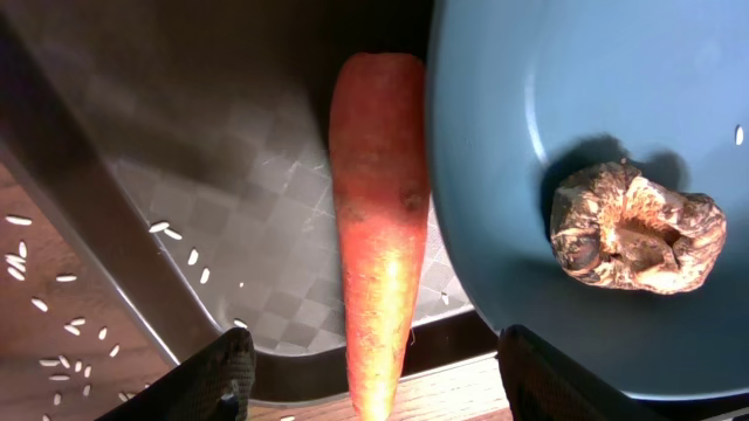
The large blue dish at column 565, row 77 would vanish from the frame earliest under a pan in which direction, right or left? Left
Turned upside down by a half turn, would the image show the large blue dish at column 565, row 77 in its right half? No
